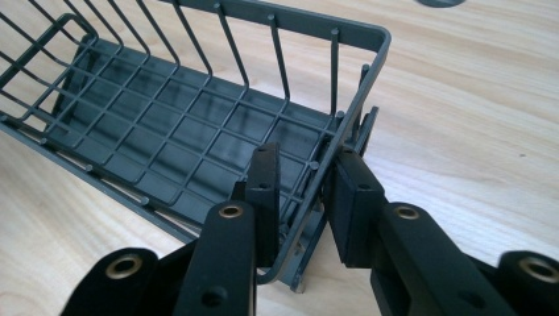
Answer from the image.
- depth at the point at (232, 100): 197 mm
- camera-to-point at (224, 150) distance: 187 mm
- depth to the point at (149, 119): 210 mm
